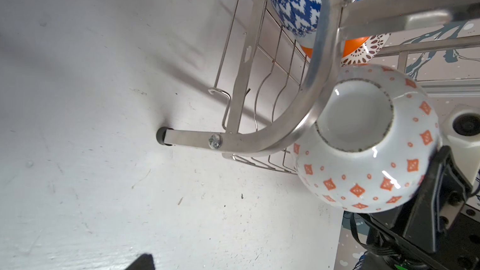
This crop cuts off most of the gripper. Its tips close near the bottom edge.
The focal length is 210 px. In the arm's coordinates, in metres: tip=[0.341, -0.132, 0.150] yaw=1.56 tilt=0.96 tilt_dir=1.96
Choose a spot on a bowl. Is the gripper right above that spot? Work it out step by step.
Bowl: at (367, 159)
Where the gripper would land: (121, 191)
Error right in the image ≈ 0.081 m
Error up in the image ≈ 0.034 m
Image right, in the arm's axes = (cos(yaw), sin(yaw)) = (cos(1.56), sin(1.56)) = (0.011, 1.000)
Image up, in the arm's axes = (-sin(yaw), cos(yaw)) = (-1.000, 0.011)
Move = error right · image right + error up · image up = 0.081 · (0.011, 1.000) + 0.034 · (-1.000, 0.011) = (-0.033, 0.081) m
Target = tip + move = (0.341, -0.132) + (-0.033, 0.081) = (0.308, -0.051) m
Length of the move = √((-0.033)² + 0.081²) = 0.087 m
Lined up (within 0.02 m)? 0.087 ≥ 0.02, so no
